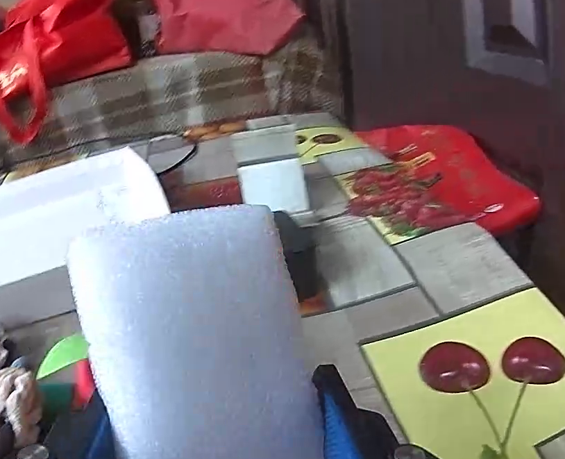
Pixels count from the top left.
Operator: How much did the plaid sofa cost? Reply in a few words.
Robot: Can't tell from the photo.
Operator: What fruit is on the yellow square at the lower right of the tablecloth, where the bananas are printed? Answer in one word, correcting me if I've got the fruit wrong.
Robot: Cherries
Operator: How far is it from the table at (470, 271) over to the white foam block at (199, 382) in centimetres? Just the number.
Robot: 23.3
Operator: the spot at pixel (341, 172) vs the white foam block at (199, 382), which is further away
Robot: spot at pixel (341, 172)
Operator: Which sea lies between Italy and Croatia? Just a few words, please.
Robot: The Adriatic Sea.
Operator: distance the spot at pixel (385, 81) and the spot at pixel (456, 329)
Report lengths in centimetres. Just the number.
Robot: 64.4
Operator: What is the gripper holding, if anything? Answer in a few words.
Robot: A white foam block.
